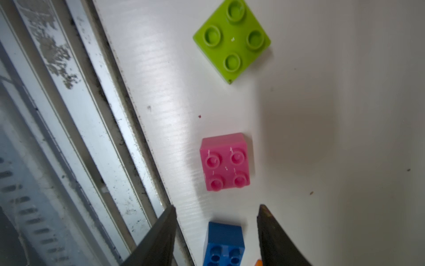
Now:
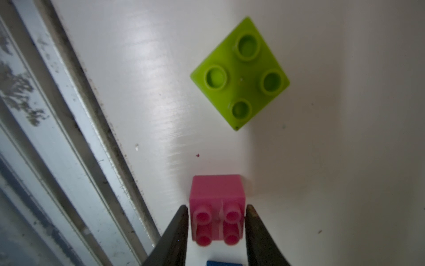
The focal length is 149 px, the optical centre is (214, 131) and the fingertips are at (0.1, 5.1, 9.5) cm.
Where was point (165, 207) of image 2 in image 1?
[172, 166]
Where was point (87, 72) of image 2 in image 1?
[112, 44]
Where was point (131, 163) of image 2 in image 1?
[144, 123]
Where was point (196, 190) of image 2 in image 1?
[204, 144]
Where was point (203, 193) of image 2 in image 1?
[211, 144]
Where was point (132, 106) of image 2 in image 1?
[146, 72]
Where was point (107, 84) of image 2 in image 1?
[126, 53]
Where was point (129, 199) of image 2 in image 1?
[141, 156]
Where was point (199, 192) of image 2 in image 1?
[207, 144]
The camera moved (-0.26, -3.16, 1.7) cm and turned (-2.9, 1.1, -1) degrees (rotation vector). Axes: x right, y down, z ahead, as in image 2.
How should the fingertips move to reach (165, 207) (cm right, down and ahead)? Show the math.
Match in image 1: (172, 166)
Lens distortion: small
With the camera's turn undone = (172, 166) rotated by (2.9, -1.1, 1) degrees = (169, 158)
Parallax in y = 158 - 207 = -49 px
Pixels from centre = 158 - 131 = 27 px
Depth = (focal length * move down - pixels from centre * move ahead) / parallax = (149 * (-3.16) - 27 * 1.7) / (-49) = (-470.84 - 45.9) / (-49) = -516.74 / (-49) = 10.5 cm
Right of the camera ≈ -3.5 cm
Down from the camera ≈ 5.1 cm
From the fingertips = (right, down, depth) - fingertips = (-3.5, 5.1, 10.5) - (0.1, 5.1, 9.5) = (-3.6, 0.0, 1.0) cm
Between the fingers? maybe
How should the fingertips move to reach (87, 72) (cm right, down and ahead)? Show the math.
Match in image 1: (112, 44)
Lens distortion: small, but non-square pixels can throw off triangulation
Depth by eye ≈ 7.8 cm
Right of the camera ≈ -6.7 cm
Down from the camera ≈ -2.9 cm
From the fingertips = (right, down, depth) - fingertips = (-6.7, -2.9, 7.8) - (0.1, 5.1, 9.5) = (-6.8, -8.0, -1.7) cm
Between the fingers? no
